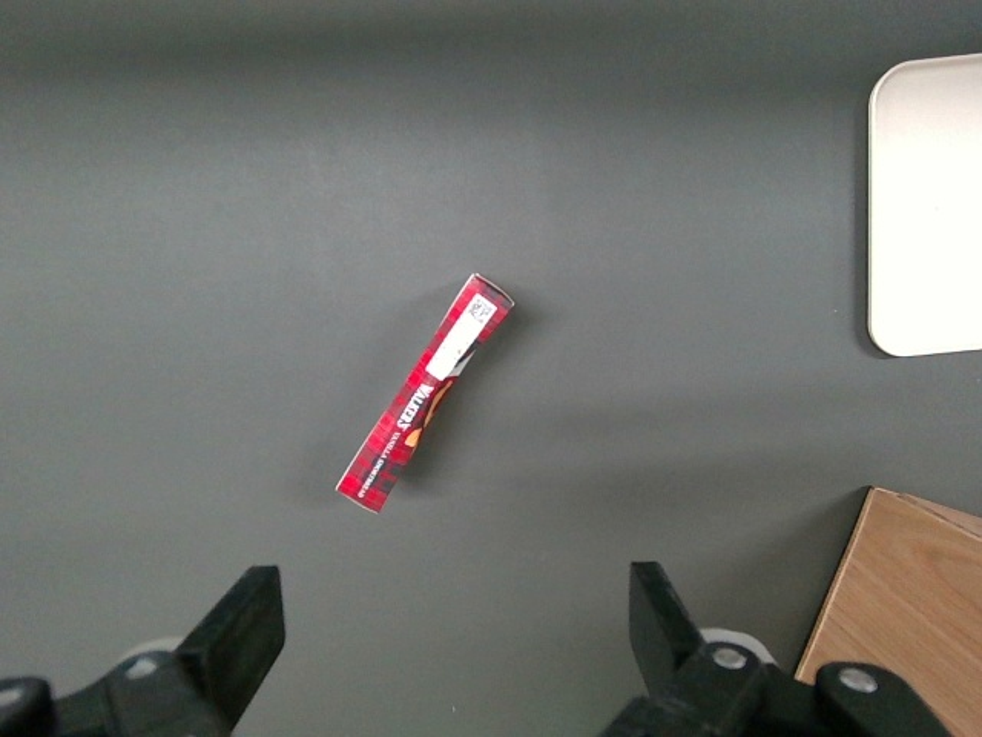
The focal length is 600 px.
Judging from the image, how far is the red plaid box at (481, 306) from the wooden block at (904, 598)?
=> 44.0 cm
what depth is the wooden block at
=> 50.8 cm
